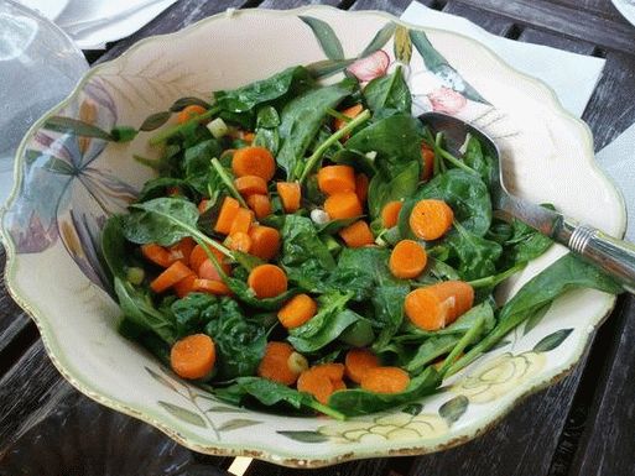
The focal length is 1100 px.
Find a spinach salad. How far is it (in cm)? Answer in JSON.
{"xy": [321, 247], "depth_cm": 60.3}
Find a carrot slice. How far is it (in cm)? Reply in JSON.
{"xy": [438, 304], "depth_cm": 55.6}
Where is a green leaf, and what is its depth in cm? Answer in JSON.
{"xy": [306, 123], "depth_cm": 66.1}
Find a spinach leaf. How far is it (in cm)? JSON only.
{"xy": [541, 298], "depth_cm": 53.9}
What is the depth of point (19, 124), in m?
0.712
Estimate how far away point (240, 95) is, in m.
0.674
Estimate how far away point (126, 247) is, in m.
0.616
